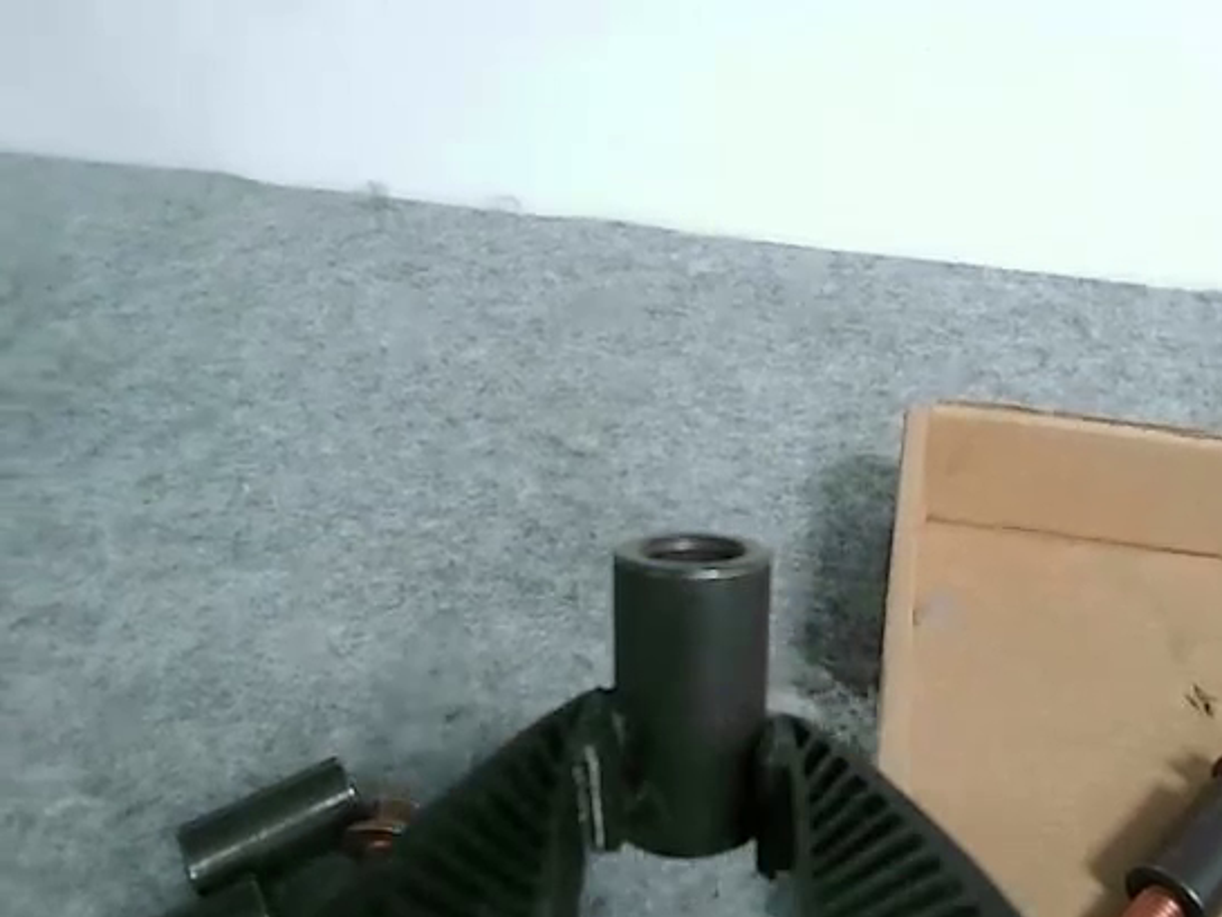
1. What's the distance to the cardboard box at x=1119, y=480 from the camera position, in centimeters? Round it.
Looks like 29 cm.
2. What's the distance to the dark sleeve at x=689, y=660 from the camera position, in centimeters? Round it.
Looks like 12 cm.
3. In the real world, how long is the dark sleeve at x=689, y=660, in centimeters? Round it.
I'd guess 4 cm.
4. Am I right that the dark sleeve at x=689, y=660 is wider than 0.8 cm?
Yes.
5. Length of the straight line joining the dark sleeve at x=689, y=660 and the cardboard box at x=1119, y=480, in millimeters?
Roughly 208 mm in a straight line.
